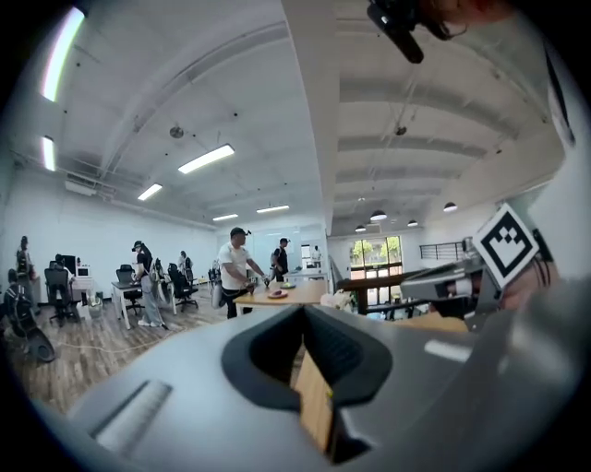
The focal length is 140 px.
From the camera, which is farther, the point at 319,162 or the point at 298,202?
the point at 298,202

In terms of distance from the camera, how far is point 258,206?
563.8 centimetres

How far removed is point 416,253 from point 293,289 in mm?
7102

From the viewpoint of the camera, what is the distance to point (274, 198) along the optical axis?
17.596 ft

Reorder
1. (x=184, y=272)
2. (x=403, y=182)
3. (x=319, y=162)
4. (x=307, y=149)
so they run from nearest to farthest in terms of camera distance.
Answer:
(x=319, y=162) < (x=307, y=149) < (x=184, y=272) < (x=403, y=182)

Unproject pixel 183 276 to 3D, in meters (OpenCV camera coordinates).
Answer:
(-3.677, 1.285, 3.574)

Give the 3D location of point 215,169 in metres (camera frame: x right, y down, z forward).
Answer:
(-2.279, -1.811, 3.245)

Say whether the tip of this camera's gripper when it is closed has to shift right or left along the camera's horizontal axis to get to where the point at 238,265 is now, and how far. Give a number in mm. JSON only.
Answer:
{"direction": "left", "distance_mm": 831}

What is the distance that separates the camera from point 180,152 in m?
2.29

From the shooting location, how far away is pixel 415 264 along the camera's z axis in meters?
5.68

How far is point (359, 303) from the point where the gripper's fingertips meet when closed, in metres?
0.98

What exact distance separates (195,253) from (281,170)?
14.638 feet

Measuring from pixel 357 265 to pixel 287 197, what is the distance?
424.3 cm

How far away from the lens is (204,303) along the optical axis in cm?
303.6

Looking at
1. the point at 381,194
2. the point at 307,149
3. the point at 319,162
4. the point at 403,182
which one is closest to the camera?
the point at 319,162

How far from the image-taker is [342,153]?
3255 mm

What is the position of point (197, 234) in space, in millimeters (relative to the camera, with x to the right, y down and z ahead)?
(-4135, -42, 4899)

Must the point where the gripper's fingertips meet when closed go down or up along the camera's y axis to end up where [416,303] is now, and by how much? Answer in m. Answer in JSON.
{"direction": "down", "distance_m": 0.450}

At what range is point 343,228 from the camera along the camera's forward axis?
6064 millimetres

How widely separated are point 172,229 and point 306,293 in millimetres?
5135

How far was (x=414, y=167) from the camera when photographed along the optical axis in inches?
146.64

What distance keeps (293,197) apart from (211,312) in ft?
15.57

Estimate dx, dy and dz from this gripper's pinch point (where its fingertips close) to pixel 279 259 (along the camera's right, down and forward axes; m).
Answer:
(-0.518, 0.549, 3.338)

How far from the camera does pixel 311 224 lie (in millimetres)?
5481

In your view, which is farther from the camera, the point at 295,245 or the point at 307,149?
the point at 295,245

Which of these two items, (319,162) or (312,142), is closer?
(319,162)

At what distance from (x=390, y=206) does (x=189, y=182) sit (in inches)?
310.32
